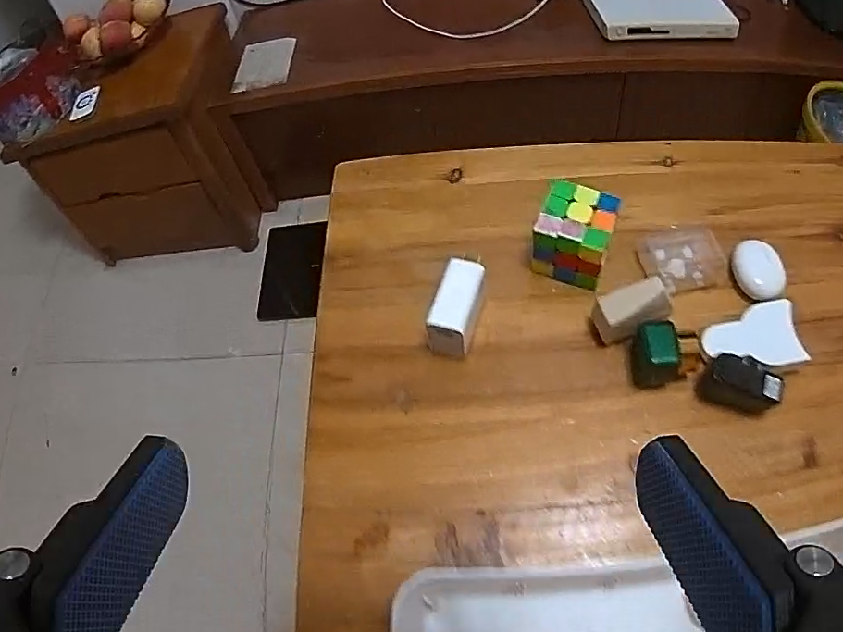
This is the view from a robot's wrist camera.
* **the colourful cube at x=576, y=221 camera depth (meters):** 0.395
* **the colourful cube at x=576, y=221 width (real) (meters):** 0.054
